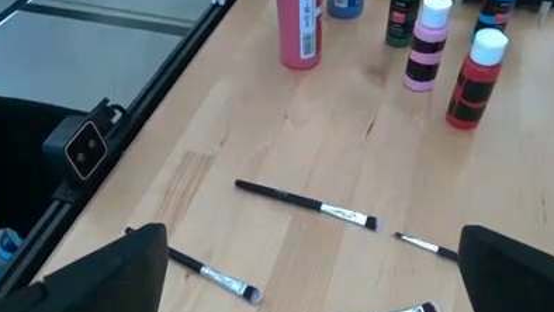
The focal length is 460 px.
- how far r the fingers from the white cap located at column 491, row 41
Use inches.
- 14.2 inches.
